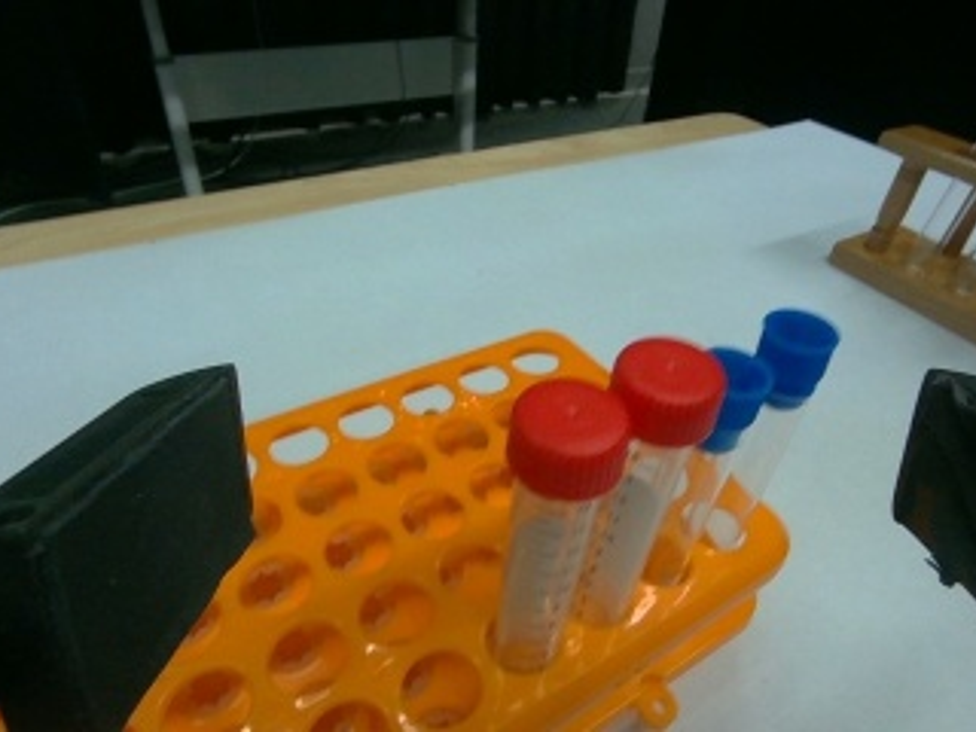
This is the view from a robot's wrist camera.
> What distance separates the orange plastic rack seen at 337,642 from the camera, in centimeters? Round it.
I'd estimate 16 cm.
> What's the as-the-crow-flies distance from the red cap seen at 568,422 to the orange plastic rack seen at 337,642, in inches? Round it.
Approximately 4 in.
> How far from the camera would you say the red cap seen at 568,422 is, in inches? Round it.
The camera is 4 in from the red cap seen at 568,422.
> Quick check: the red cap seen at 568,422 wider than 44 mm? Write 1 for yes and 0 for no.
0
